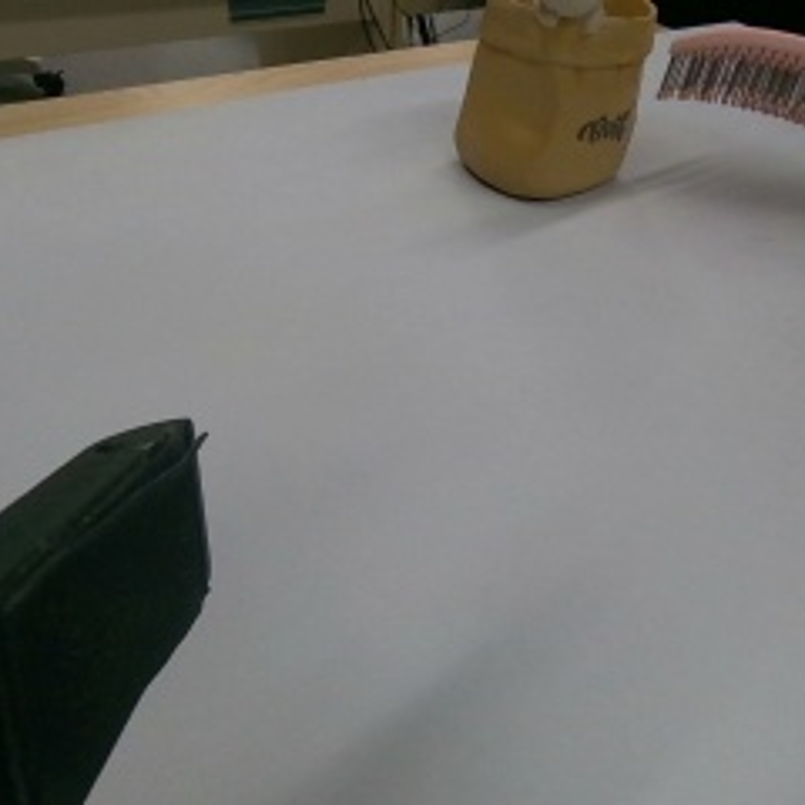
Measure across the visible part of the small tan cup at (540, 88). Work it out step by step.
Actual size ≈ 7.5 cm
Edges: (472, 73), (636, 111)
Size in pixels = √((636 − 472)² + (111 − 73)²) = 168 px
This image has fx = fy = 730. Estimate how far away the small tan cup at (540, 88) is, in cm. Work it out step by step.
Distance = focal length × actual size ÷ size in pixels = 730 × 7.5 ÷ 168 = 32.6 cm
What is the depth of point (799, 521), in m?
0.204
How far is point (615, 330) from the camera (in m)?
0.266
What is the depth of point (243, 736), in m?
0.144
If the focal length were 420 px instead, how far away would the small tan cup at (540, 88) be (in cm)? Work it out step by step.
Distance = focal length × actual size ÷ size in pixels = 420 × 7.5 ÷ 168 = 18.8 cm
